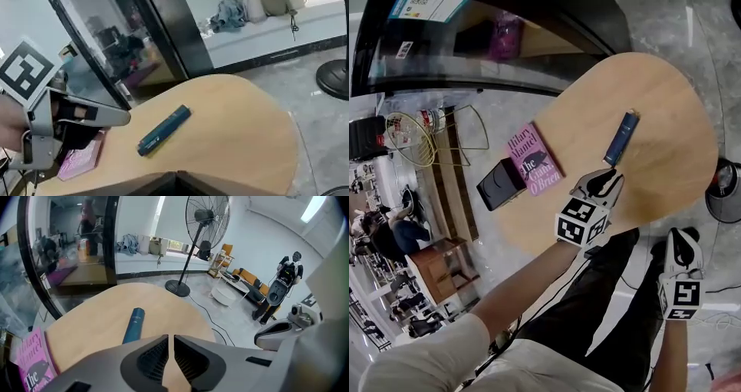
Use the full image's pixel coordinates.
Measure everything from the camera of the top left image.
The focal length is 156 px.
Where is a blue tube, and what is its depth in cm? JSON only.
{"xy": [164, 131], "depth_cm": 38.6}
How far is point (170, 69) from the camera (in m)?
0.61
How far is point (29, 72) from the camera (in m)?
0.14
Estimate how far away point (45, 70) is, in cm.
14.8
